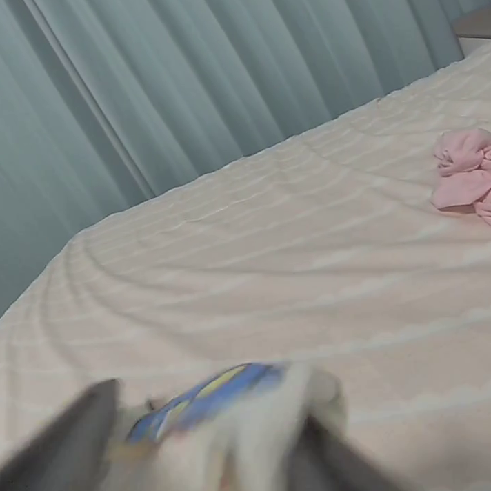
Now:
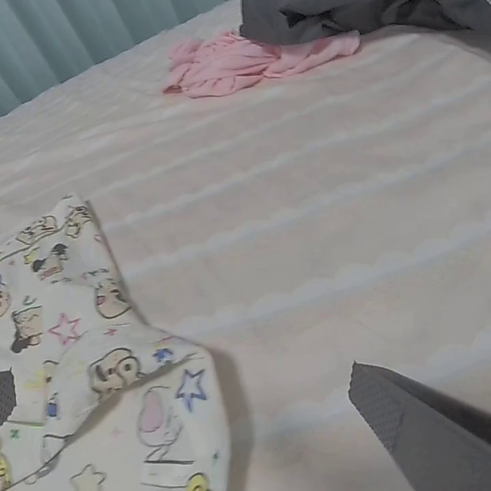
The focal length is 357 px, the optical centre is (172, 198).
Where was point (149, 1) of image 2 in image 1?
[339, 52]
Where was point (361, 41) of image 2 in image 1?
out of view
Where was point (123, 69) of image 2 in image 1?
[340, 151]
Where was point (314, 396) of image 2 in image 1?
out of view
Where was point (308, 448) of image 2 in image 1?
out of view
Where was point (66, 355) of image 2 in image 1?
out of view
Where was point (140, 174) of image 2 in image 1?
[470, 389]
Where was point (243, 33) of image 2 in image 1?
out of view
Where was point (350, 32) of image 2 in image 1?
out of view
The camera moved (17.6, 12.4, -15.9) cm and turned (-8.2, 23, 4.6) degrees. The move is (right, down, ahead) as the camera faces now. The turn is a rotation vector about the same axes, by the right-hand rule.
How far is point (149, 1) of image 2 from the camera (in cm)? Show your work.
In image 1: (339, 52)
Lens distortion: too large to triangulate
Depth ≈ 131.7 cm
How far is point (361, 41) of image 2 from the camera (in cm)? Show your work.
In image 1: out of view, so can't triangulate
Depth ≈ 46.4 cm
